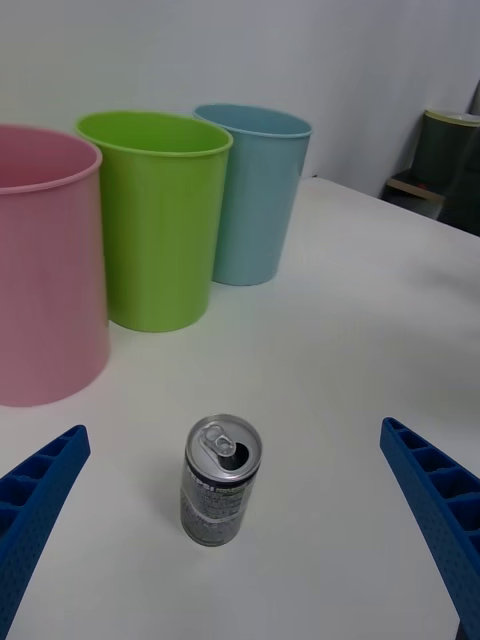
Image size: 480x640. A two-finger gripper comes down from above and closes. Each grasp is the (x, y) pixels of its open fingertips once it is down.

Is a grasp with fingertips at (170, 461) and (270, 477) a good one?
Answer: Yes

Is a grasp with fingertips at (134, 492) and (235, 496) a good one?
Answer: No

